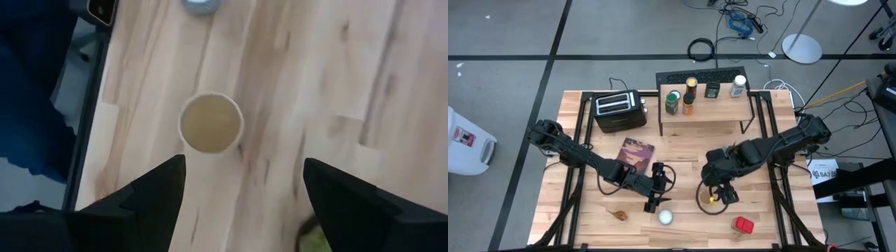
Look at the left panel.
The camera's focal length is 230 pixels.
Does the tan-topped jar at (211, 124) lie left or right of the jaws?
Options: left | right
left
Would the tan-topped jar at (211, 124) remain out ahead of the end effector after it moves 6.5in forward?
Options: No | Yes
No
